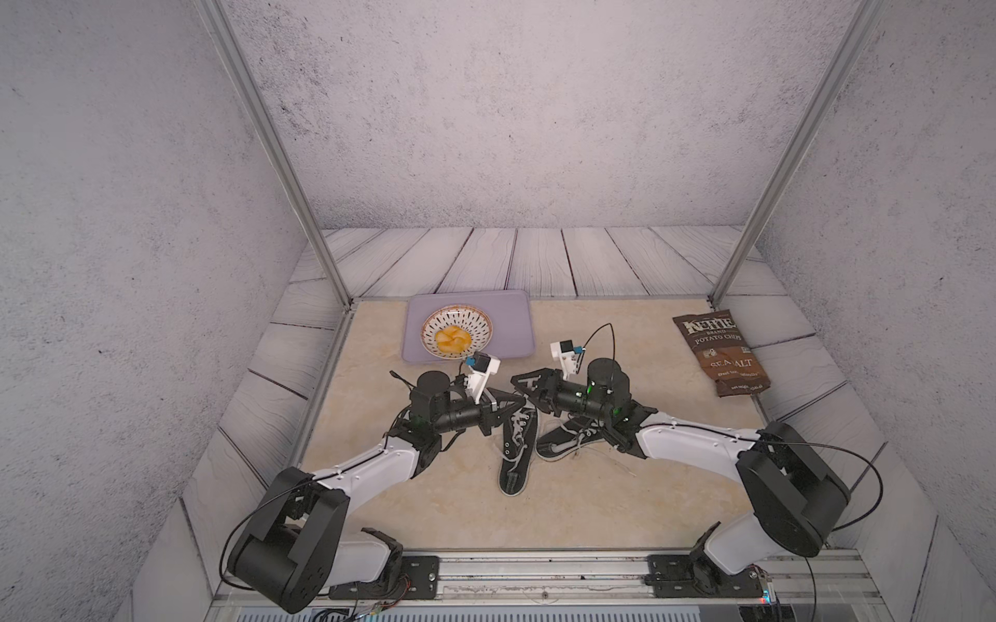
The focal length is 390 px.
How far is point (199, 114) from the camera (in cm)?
69.4
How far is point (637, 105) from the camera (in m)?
0.844
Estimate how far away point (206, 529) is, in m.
0.706
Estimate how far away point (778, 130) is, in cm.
88.6
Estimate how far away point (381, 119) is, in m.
0.868
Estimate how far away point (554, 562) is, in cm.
77.3
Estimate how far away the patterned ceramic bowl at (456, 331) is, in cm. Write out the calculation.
Edge pixels: (434, 353), (479, 309)
Real size ≈ 18.7 cm
Size in the image = sqrt((479 - 434)^2 + (353 - 309)^2) = 63 px
Depth = focal length * real size / size in the image = 390 * 18.7 / 63 = 115.8 cm
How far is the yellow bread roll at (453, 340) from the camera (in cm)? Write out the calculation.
Edge pixels: (434, 340), (472, 340)
Real size ≈ 10.5 cm
Size in the image = 472 - 434 = 38 px
Depth = focal length * real size / size in the image = 390 * 10.5 / 38 = 107.8 cm
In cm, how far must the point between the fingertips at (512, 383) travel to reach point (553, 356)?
9.9
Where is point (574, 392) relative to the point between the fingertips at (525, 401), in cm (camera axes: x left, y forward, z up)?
-8.8, -5.6, 2.8
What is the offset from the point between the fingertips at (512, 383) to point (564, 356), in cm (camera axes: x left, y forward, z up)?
-10.4, -0.8, 5.6
